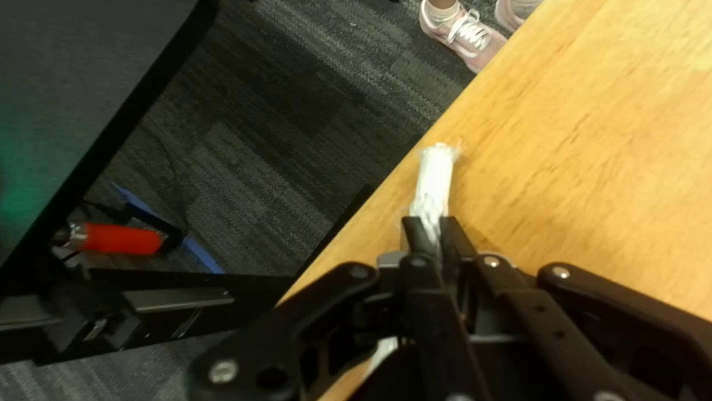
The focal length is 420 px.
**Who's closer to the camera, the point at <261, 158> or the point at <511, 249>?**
the point at <511, 249>

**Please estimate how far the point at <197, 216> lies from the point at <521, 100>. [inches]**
40.9 inches

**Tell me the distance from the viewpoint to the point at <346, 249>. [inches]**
7.6 inches

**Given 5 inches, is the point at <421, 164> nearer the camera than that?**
no

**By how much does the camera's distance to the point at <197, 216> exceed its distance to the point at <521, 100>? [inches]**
35.9 inches

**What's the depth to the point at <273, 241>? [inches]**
40.5 inches

